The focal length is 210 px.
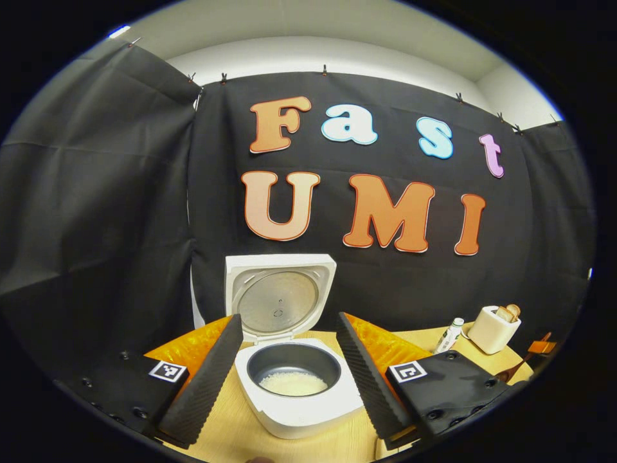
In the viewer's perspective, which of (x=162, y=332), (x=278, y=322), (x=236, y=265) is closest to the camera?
(x=236, y=265)

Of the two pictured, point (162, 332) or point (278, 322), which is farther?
point (162, 332)

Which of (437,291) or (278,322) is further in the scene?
(437,291)

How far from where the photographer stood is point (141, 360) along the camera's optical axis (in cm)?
5.3

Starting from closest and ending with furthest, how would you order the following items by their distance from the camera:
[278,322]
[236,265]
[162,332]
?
[236,265], [278,322], [162,332]

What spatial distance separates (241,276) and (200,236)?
683 millimetres

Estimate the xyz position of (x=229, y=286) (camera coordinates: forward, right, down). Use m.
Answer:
(0.322, -0.133, 0.108)

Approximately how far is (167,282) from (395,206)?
1.00 m

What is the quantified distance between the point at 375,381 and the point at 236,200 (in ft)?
3.02

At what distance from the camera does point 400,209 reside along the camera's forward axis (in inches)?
28.62

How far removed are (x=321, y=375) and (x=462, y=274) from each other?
72.1 cm

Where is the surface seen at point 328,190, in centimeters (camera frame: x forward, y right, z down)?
(78.4, 8.1, -18.0)

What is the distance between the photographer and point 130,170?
0.49 m

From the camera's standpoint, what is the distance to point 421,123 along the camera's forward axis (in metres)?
0.68

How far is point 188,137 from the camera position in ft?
2.62

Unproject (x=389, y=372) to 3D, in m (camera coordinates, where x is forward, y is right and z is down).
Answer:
(0.066, 0.039, 0.070)

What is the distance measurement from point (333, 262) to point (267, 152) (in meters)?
0.65

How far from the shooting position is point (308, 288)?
1.439ft

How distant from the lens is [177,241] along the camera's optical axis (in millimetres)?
786

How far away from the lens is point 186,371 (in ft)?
0.19

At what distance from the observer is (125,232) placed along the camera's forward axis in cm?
49.4

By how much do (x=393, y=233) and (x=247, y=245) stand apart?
60.7 cm

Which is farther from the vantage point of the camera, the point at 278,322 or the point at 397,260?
the point at 397,260
